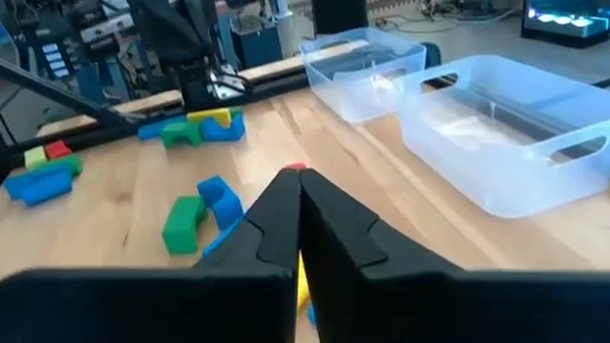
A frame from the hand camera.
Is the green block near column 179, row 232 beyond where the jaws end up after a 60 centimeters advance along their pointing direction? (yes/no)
No.
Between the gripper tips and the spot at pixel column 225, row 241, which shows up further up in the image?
The gripper tips.
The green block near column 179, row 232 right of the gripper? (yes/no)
No.
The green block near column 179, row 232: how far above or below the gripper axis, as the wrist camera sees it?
18.5 centimeters down.
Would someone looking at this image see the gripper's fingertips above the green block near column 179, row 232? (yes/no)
Yes.
